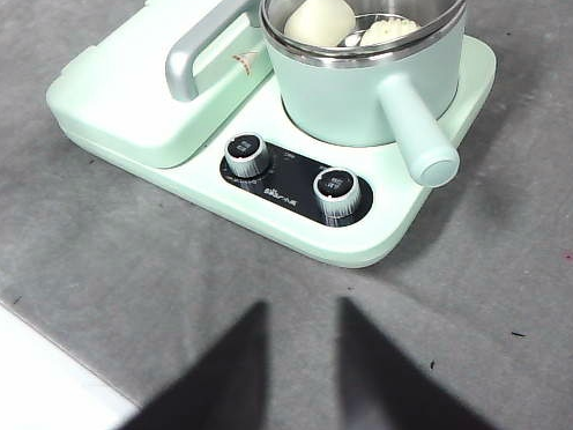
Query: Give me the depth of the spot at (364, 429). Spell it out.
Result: Nine centimetres.
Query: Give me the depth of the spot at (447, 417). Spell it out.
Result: Seven centimetres.
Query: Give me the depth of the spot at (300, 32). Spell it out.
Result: Forty-one centimetres.
